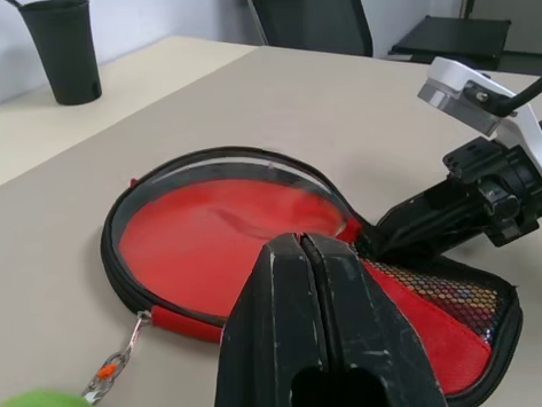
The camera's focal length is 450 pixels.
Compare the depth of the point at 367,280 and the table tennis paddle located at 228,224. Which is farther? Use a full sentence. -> In this photo, of the point at 367,280 and the table tennis paddle located at 228,224, the more distant one is the table tennis paddle located at 228,224.
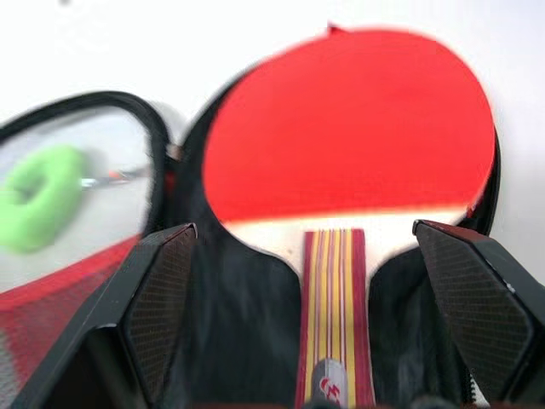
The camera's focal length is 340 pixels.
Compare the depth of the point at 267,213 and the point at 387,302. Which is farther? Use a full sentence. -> In this photo, of the point at 267,213 and the point at 387,302, the more distant one is the point at 267,213.
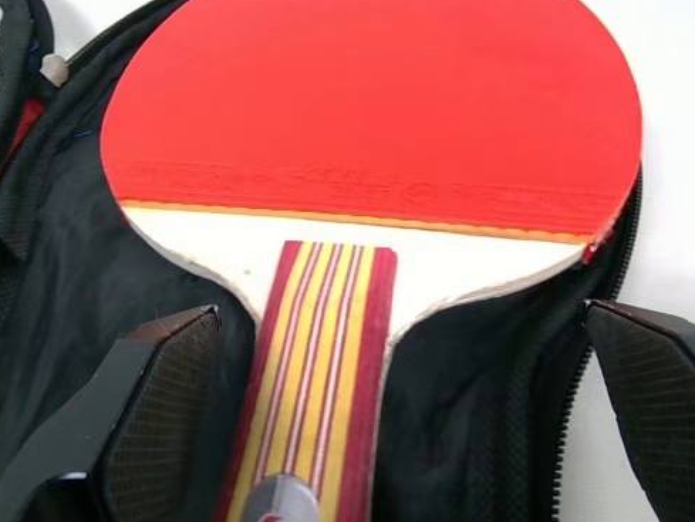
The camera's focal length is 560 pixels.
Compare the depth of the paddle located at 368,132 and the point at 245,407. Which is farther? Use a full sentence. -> In this photo, of the paddle located at 368,132 and the point at 245,407, the more distant one is the paddle located at 368,132.
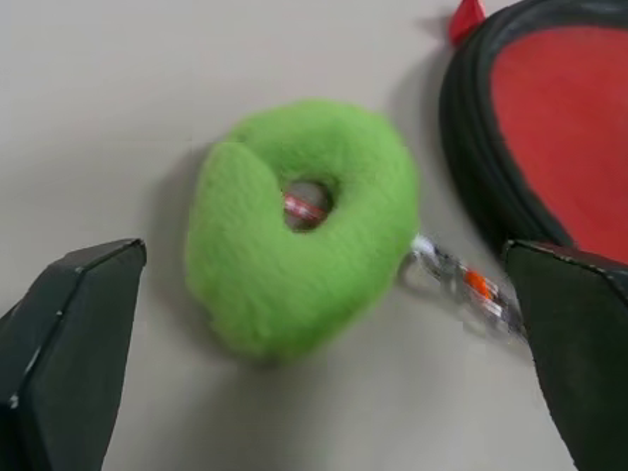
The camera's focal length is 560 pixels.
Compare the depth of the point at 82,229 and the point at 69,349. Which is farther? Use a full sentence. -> In this photo, of the point at 82,229 and the point at 69,349, the more distant one is the point at 82,229.
